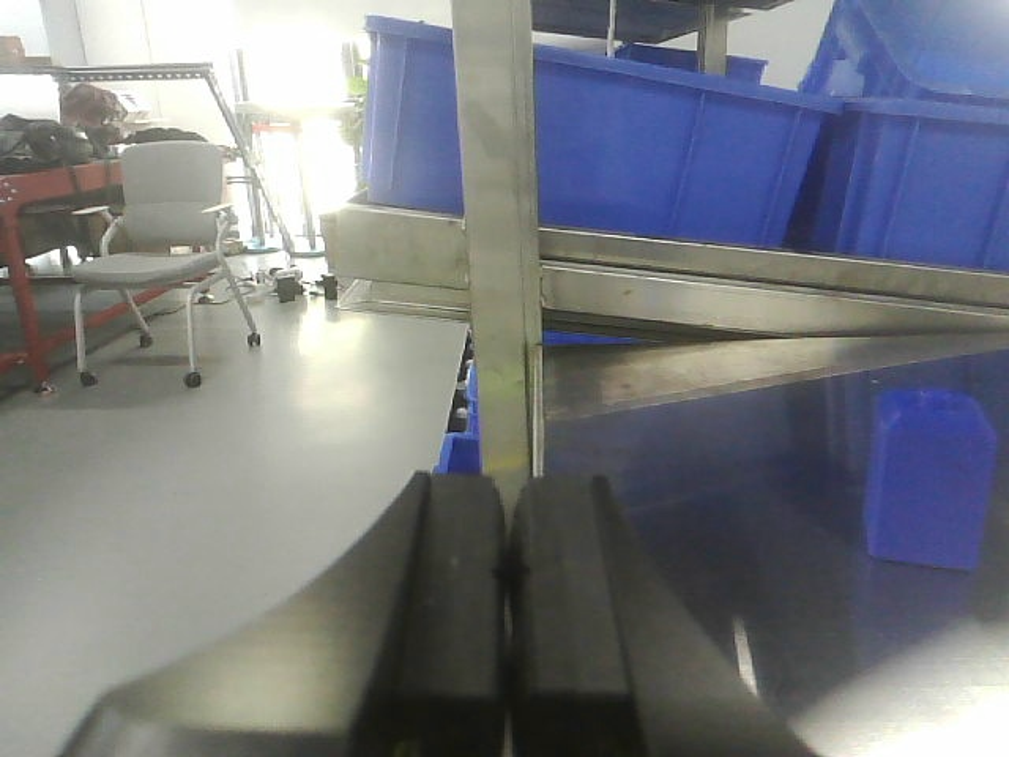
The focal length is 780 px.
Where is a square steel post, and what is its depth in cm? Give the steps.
Pixel: (503, 238)
Edges: (466, 253), (537, 249)
Apparent size = sqrt((537 - 466)^2 + (253 - 249)^2) = 71 px
Physical size ≈ 6.2 cm
Depth = focal length * physical size / apparent size = 780 * 6.2 / 71 = 68.1 cm
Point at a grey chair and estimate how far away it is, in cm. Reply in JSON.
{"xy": [156, 223], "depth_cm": 297.9}
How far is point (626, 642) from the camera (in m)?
0.076
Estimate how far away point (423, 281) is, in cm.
73.3
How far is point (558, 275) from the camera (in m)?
0.691
